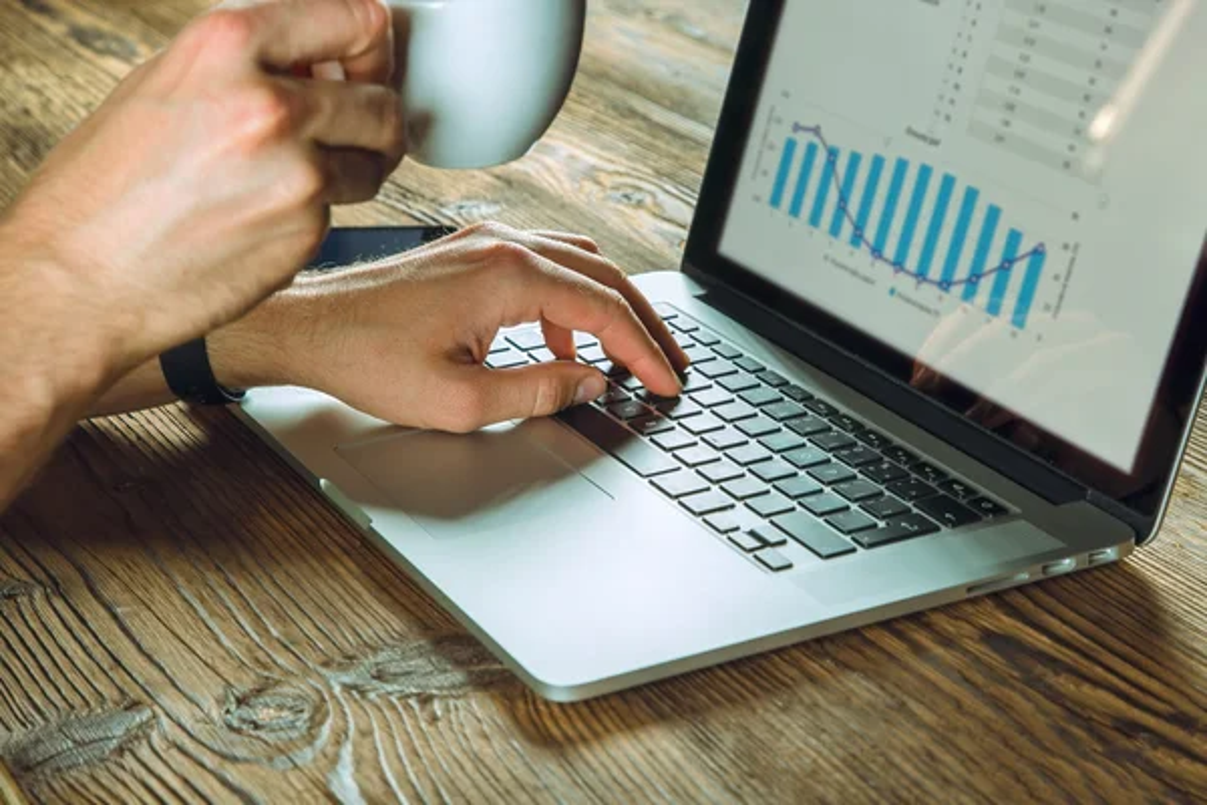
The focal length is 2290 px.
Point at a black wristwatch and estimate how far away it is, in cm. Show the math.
Location: (194, 375)
Edges: (163, 353), (230, 403)
Span in the image = sqrt((230 - 163)**2 + (403 - 353)**2) = 84 px
Real span ~ 3.1 cm
Depth = focal length * real span / span in the image = 2290 * 3.1 / 84 = 84.5 cm
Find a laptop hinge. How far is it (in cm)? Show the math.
Location: (898, 395)
Edges: (684, 270), (1131, 524)
Span in the image = sqrt((1131 - 684)**2 + (524 - 270)**2) = 514 px
Real span ~ 19.8 cm
Depth = focal length * real span / span in the image = 2290 * 19.8 / 514 = 88.2 cm
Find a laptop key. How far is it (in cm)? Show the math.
Location: (618, 441)
Edges: (564, 411), (668, 471)
Span in the image = sqrt((668 - 564)**2 + (471 - 411)**2) = 120 px
Real span ~ 4.5 cm
Depth = focal length * real span / span in the image = 2290 * 4.5 / 120 = 85.9 cm
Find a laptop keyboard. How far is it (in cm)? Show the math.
Location: (761, 453)
Edges: (491, 349), (1002, 514)
Span in the image = sqrt((1002 - 491)**2 + (514 - 349)**2) = 537 px
Real span ~ 19.6 cm
Depth = focal length * real span / span in the image = 2290 * 19.6 / 537 = 83.6 cm
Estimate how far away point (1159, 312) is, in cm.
79.6
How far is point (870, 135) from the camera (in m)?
0.903
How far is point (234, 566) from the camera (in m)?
0.780
